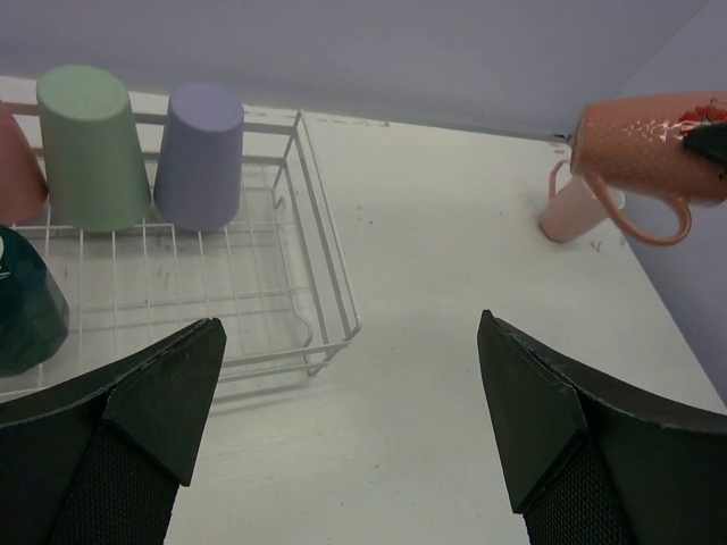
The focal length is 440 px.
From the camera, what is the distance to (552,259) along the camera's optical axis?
72.1cm

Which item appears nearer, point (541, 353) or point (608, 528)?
point (608, 528)

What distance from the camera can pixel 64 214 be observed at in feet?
1.297

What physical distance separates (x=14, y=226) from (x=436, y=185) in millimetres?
534

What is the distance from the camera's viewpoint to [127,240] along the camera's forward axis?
1.534ft

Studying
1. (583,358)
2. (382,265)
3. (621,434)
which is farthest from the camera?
(583,358)

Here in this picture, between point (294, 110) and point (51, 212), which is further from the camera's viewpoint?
point (294, 110)

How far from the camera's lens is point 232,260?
502 millimetres

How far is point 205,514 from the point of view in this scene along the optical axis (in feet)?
1.225

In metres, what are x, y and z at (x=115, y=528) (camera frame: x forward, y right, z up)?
(0.089, -0.052, -0.052)

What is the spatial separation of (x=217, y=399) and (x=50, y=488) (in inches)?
14.68

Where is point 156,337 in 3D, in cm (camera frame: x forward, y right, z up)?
(43.0, -20.9, -6.0)

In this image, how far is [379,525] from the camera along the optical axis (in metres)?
0.421

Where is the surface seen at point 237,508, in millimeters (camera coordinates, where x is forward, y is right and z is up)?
(385, -116, -204)

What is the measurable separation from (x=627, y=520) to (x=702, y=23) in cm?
99.4

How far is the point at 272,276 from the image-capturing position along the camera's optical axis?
511 mm

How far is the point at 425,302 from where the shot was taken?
1.891 feet

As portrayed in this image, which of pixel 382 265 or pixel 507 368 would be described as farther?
pixel 382 265

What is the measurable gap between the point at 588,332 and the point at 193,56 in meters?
0.692

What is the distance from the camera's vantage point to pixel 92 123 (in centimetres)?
32.4

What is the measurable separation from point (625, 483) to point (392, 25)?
69.4cm

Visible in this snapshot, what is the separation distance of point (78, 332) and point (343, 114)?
515mm

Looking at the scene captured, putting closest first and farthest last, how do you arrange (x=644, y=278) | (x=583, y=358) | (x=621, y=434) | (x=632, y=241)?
(x=621, y=434) → (x=583, y=358) → (x=644, y=278) → (x=632, y=241)
